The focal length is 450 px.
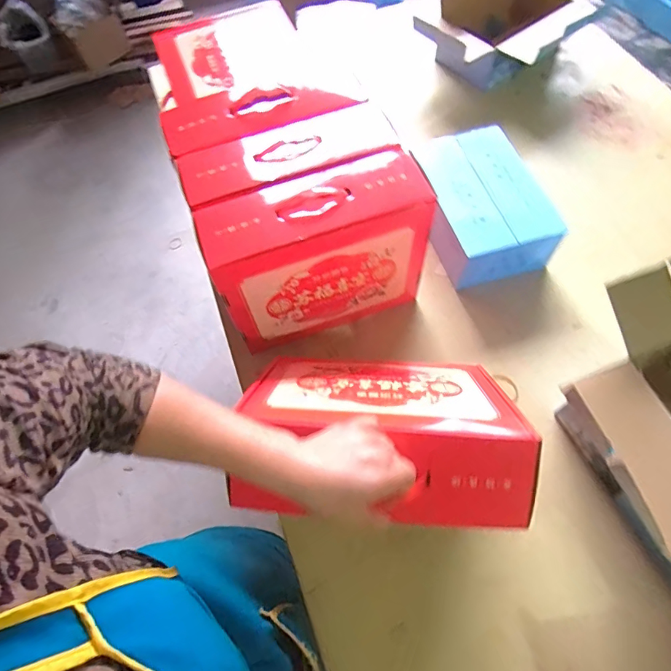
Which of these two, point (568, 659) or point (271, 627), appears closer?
point (271, 627)

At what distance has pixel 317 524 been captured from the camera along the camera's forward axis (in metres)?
0.675

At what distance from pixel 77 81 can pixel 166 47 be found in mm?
1802

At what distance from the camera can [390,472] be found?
413 millimetres

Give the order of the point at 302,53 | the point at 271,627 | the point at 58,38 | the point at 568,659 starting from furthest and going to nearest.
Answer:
the point at 58,38 > the point at 302,53 > the point at 568,659 > the point at 271,627

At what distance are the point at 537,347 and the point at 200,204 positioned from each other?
640 mm

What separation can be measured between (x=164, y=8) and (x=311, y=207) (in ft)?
7.598

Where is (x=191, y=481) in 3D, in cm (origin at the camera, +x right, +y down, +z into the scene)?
(-46.2, 46.8, 144.0)

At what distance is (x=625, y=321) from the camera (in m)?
0.574

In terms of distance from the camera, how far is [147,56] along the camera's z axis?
7.312ft

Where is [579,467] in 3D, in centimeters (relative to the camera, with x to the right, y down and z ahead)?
(38.5, 20.9, 71.0)

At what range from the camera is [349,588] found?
2.133 ft

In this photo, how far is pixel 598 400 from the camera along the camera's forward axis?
0.557 metres

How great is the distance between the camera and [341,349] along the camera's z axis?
86.4 cm

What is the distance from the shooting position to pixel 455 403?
55.5 cm

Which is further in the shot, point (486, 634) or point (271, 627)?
point (486, 634)

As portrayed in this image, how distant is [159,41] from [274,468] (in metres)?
0.929

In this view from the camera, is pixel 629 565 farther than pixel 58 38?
No

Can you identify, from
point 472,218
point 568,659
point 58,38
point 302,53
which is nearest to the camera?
point 568,659

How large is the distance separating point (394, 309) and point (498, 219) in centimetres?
25.2

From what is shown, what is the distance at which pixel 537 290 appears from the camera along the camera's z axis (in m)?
0.876

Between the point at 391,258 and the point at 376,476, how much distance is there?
0.407m

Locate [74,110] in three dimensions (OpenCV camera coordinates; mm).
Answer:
(-1314, -1129, 2255)
